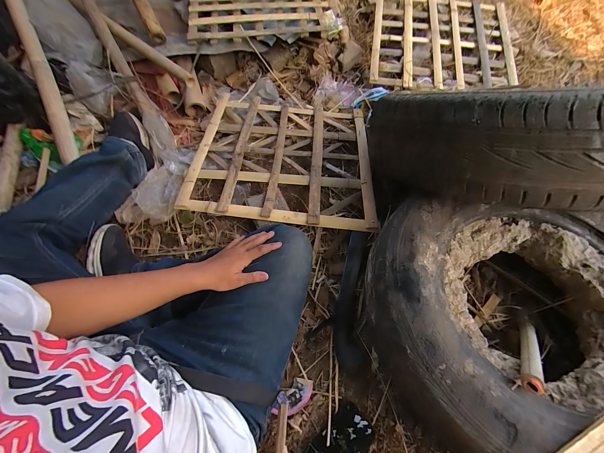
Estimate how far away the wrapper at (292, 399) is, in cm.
52.3
